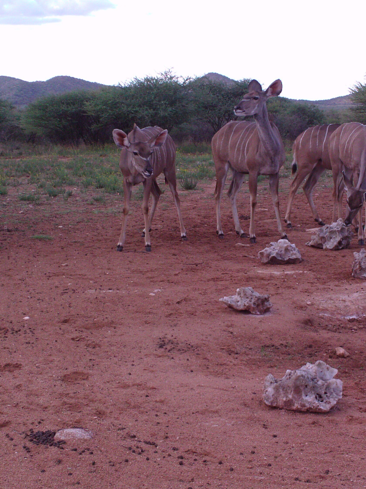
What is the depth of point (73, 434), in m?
3.590
